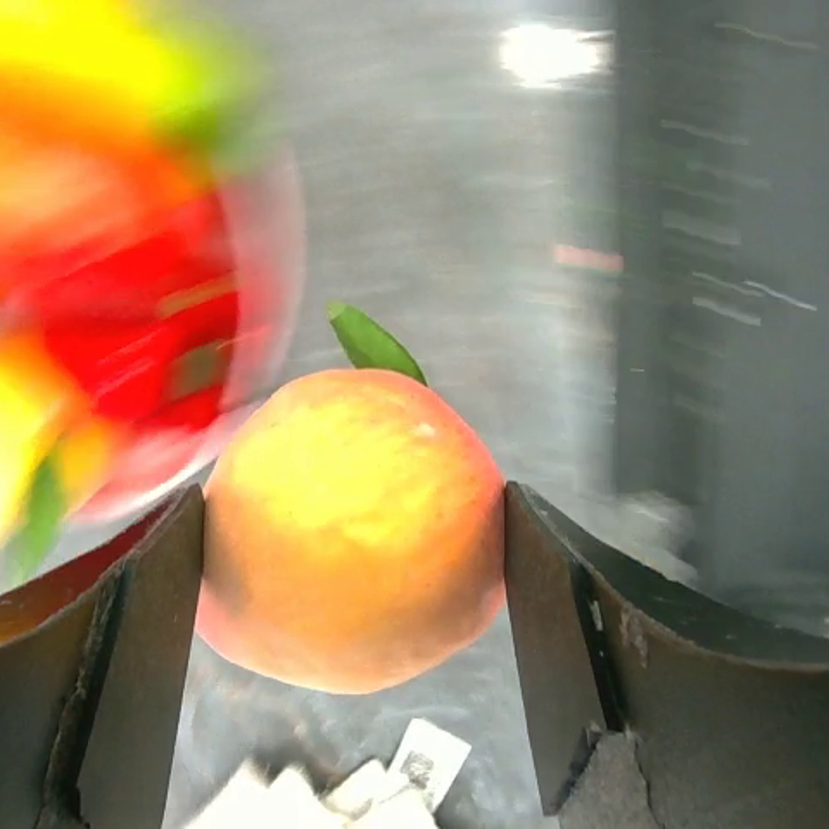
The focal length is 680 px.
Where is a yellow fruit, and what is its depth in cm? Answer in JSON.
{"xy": [356, 496], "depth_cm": 12.9}
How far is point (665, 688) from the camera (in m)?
0.066
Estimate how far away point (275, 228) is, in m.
0.245
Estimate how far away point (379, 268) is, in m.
0.250
